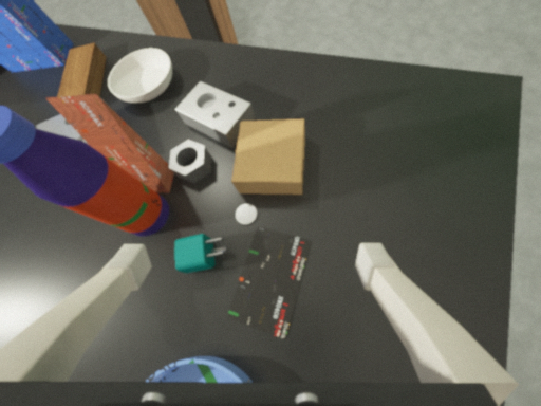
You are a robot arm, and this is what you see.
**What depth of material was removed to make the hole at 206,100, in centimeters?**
0.8

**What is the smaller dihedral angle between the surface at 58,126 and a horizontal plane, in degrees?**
0

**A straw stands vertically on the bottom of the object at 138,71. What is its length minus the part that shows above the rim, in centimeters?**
1.9

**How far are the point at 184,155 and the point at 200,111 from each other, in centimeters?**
5.3

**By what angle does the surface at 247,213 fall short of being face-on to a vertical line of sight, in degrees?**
0

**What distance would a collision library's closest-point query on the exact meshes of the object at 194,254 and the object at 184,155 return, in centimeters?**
6.7

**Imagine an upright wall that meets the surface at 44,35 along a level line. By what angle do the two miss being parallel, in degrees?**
0

